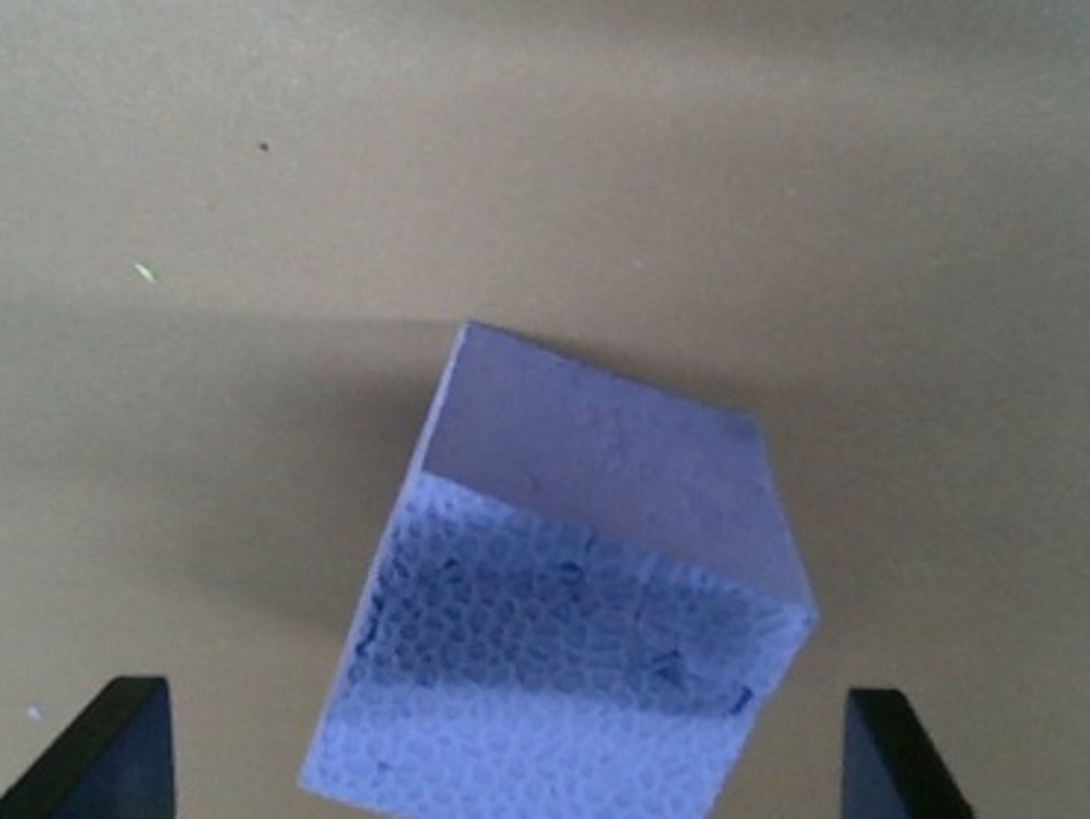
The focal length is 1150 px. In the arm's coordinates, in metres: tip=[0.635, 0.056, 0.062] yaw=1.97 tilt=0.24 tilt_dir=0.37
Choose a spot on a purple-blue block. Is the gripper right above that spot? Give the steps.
Purple-blue block: at (587, 605)
Going straight down, the gripper lands at: (510, 727)
Gap right in the picture ≈ 0.012 m
Gap up in the picture ≈ 0.021 m
Picture right, in the arm's axes = (cos(yaw), sin(yaw)) = (cos(1.97), sin(1.97)) = (-0.389, 0.921)
Picture up, in the arm's axes = (-sin(yaw), cos(yaw)) = (-0.921, -0.389)
Move = gap right × picture right + gap up × picture up = 0.012 × (-0.389, 0.921) + 0.021 × (-0.921, -0.389) = (-0.024, 0.003) m
Goal = tip + move = (0.635, 0.056) + (-0.024, 0.003) = (0.611, 0.059) m
Length of the move = √((-0.024)² + 0.003²) = 0.024 m
Lined up (within 0.02 m)? 0.024 ≥ 0.02, so no
